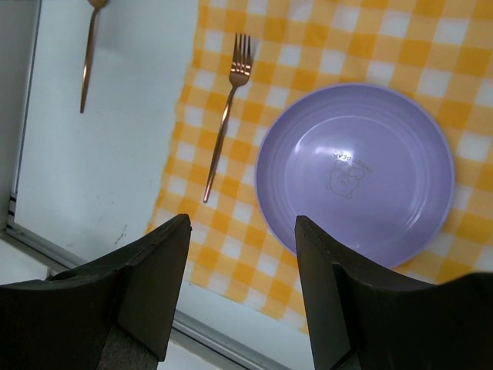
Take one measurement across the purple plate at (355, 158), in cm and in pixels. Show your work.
Physical size ≈ 19.7 cm
Opposite edges: (258, 157), (453, 187)
Size in pixels = √((453 - 258)² + (187 - 157)²) = 197 px
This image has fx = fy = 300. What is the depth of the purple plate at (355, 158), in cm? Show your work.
Depth = focal length × physical size / size in pixels = 300 × 19.7 / 197 = 30.0 cm
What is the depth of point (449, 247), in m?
0.297
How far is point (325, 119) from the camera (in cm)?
33.6
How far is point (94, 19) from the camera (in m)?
0.471
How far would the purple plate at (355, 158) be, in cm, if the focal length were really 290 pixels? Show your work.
Depth = focal length × physical size / size in pixels = 290 × 19.7 / 197 = 29.0 cm
